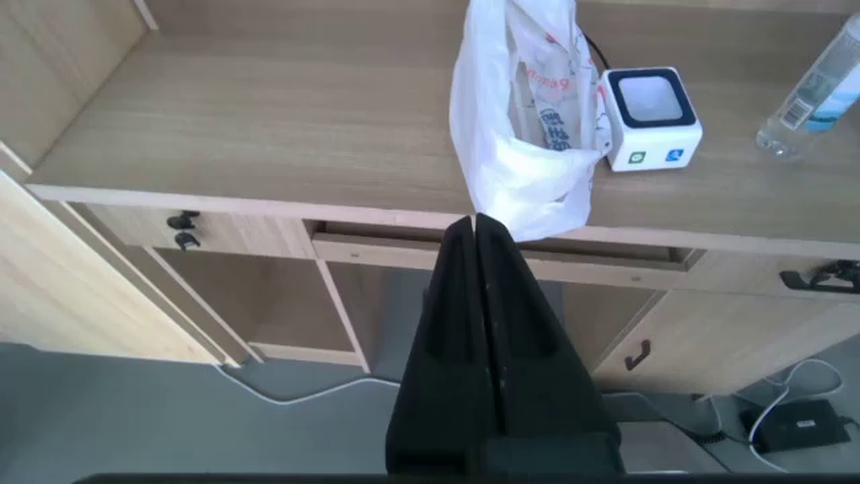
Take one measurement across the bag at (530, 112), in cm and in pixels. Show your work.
Real size ≈ 19.6 cm
Edge pixels: (452, 133), (600, 95)
Size in the image = √((600 − 452)² + (133 − 95)²) = 153 px
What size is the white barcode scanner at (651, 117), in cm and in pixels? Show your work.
Real size ≈ 12.8 cm
Edge pixels: (648, 68), (656, 168)
Size in the image = √((656 − 648)² + (168 − 68)²) = 100 px
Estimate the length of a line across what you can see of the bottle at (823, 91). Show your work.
Real size ≈ 5.8 cm
Edge pixels: (804, 76), (846, 110)
Size in the image = √((846 − 804)² + (110 − 76)²) = 54 px
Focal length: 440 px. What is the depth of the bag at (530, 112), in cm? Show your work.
Distance = focal length × real size / size in the image = 440 × 19.6 / 153 = 56.4 cm
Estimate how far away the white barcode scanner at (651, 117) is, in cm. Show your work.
Distance = focal length × real size / size in the image = 440 × 12.8 / 100 = 56.3 cm
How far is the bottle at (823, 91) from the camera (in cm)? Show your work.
Distance = focal length × real size / size in the image = 440 × 5.8 / 54 = 47.3 cm
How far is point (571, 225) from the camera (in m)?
0.487
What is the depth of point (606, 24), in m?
0.732
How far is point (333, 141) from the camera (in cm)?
56.7
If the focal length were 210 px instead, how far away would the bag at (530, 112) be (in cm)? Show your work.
Distance = focal length × real size / size in the image = 210 × 19.6 / 153 = 26.9 cm
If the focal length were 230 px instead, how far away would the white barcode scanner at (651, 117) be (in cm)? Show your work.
Distance = focal length × real size / size in the image = 230 × 12.8 / 100 = 29.4 cm
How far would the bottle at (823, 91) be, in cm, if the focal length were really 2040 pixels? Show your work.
Distance = focal length × real size / size in the image = 2040 × 5.8 / 54 = 219.1 cm
